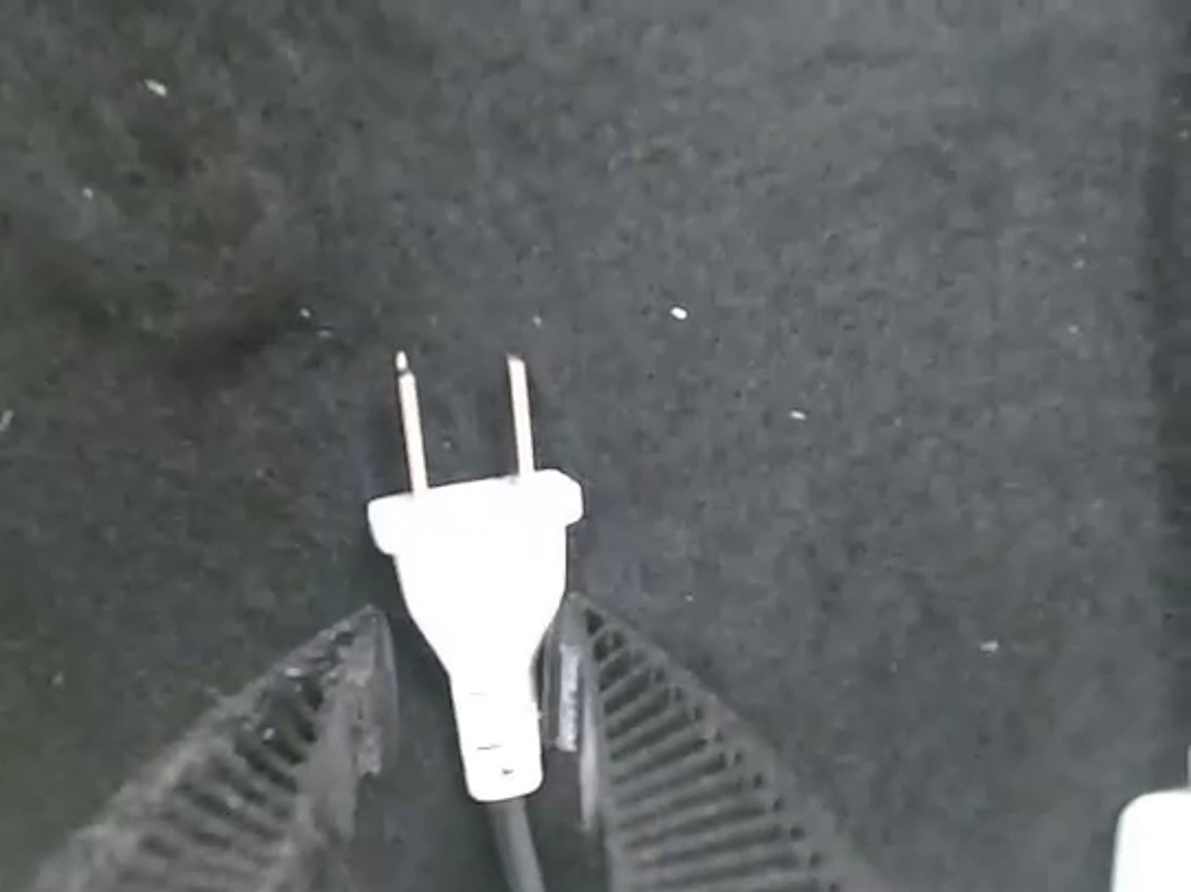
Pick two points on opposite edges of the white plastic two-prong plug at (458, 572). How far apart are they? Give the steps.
Actual size ≈ 2.0 cm
Opposite edges: (396, 563), (565, 589)
Size in pixels = √((565 - 396)² + (589 - 563)²) = 171 px
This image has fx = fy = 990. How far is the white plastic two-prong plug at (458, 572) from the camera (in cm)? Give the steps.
Depth = focal length × actual size / size in pixels = 990 × 2.0 / 171 = 11.6 cm
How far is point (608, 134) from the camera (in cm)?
11.8
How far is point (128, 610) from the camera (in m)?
0.121
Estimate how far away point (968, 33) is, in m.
0.120
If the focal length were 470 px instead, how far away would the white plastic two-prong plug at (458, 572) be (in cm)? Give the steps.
Depth = focal length × actual size / size in pixels = 470 × 2.0 / 171 = 5.5 cm
